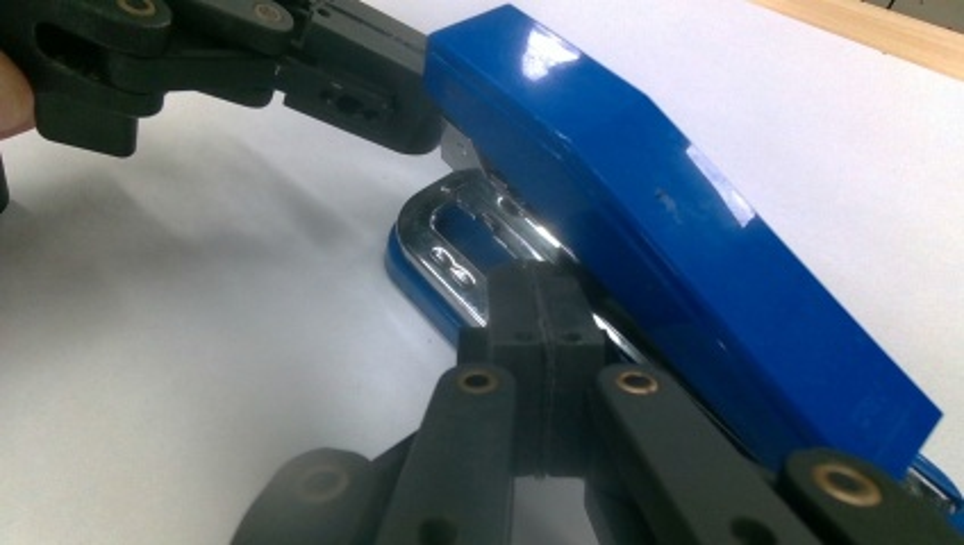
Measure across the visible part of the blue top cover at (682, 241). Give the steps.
Real span ≈ 2.7 cm
Edge pixels: (619, 299), (735, 193)
Span in pixels = sqrt((735 - 619)^2 + (299 - 193)^2) = 157 px
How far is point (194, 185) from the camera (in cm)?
15.7
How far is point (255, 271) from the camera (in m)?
0.137
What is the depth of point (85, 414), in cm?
11.2
